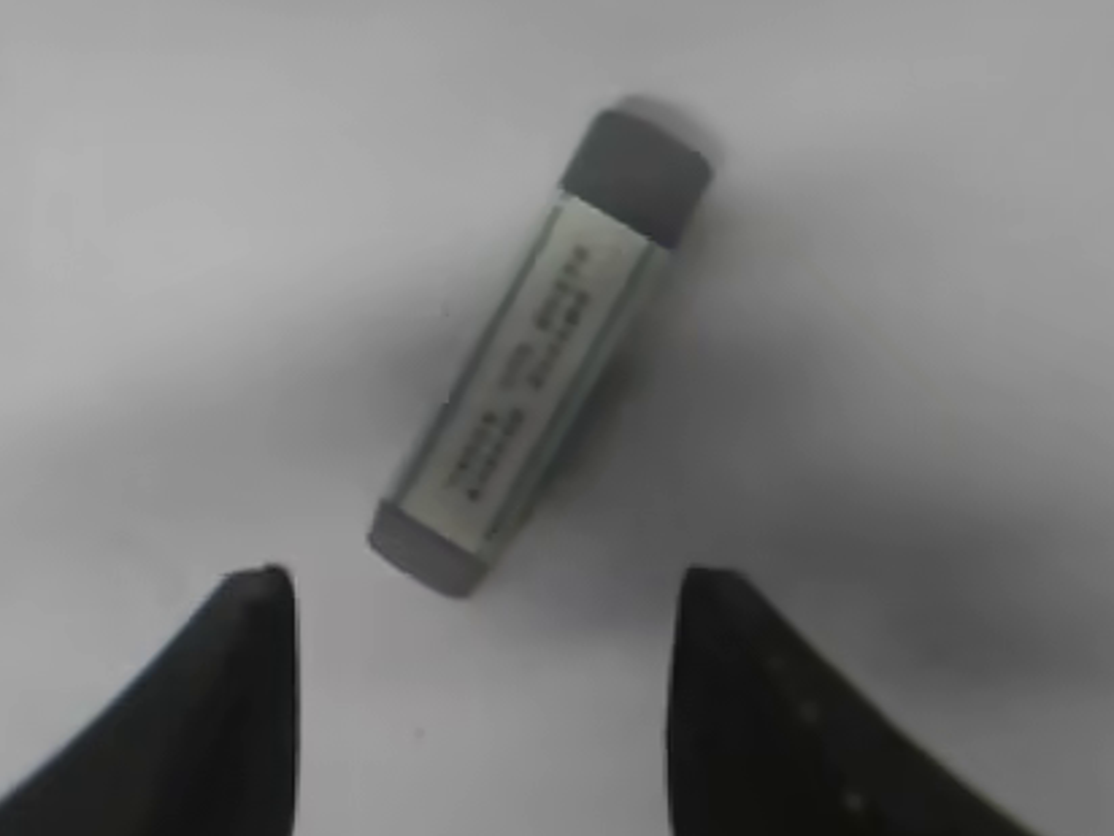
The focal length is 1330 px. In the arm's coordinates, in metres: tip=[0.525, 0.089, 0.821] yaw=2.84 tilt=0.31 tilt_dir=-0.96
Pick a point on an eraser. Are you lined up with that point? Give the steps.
Eraser: at (542, 347)
Where the gripper would land: (569, 526)
Gap right in the picture ≈ -0.002 m
Gap up in the picture ≈ 0.026 m
Picture right, in the arm's axes = (cos(yaw), sin(yaw)) = (cos(2.84), sin(2.84)) = (-0.955, 0.297)
Picture up, in the arm's axes = (-sin(yaw), cos(yaw)) = (-0.297, -0.955)
Move = gap right × picture right + gap up × picture up = -0.002 × (-0.955, 0.297) + 0.026 × (-0.297, -0.955) = (-0.006, -0.025) m
New position = tip + move = (0.525, 0.089) + (-0.006, -0.025) = (0.519, 0.064) m
Length of the move = √((-0.006)² + (-0.025)²) = 0.026 m
Lined up (within 0.02 m)? 0.026 ≥ 0.02, so no
